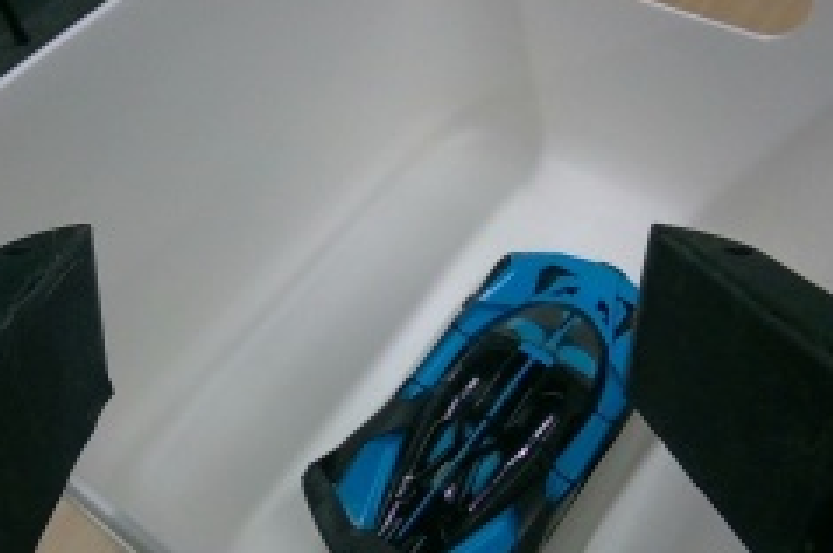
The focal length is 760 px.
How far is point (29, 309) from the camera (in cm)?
8.5
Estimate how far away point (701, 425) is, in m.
0.096
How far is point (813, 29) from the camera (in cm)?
24.5
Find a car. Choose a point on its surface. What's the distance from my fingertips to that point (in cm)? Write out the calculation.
Where the fingertips would meet: at (359, 268), depth ≈ 10.8 cm
Car: at (442, 491), depth ≈ 22.5 cm
Forward = object depth − fingertip depth = 22.5 − 10.8 = 11.7 cm
Right of the fingertips ≈ 3.0 cm
Down from the fingertips ≈ 6.1 cm
Straight-line distance = √(forward² + right² + down²) = √(11.7² + 3.0² + 6.1²) = 13.5 cm
